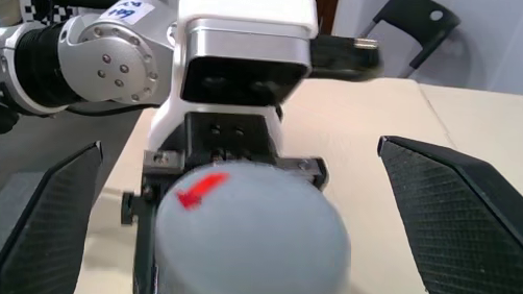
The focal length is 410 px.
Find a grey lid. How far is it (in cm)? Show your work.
Position in the image: (263, 247)
Endpoints: (157, 228), (349, 248)
Span in the image = √((349 − 157)² + (248 − 228)²) = 193 px
Actual span ≈ 4.3 cm
Depth = focal length × actual span / span in the image = 410 × 4.3 / 193 = 9.1 cm
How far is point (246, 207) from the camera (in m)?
0.09
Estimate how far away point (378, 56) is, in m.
0.17
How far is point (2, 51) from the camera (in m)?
0.27
